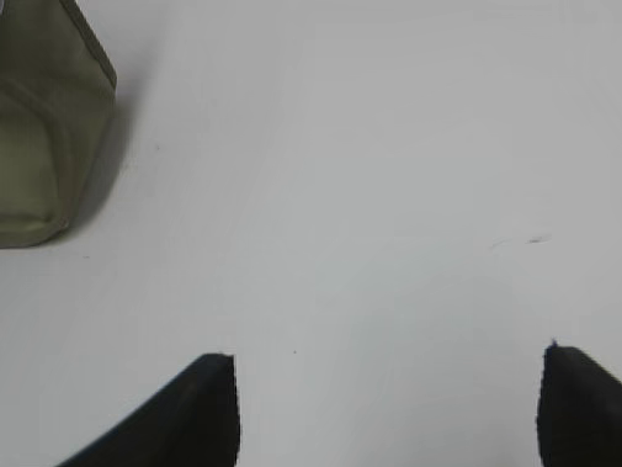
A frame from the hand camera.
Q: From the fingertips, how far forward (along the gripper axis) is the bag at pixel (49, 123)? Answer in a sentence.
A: Along the gripper's pointing direction, the bag at pixel (49, 123) lies ahead of the fingertips by 268mm.
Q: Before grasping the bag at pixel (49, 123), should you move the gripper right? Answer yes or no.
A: No.
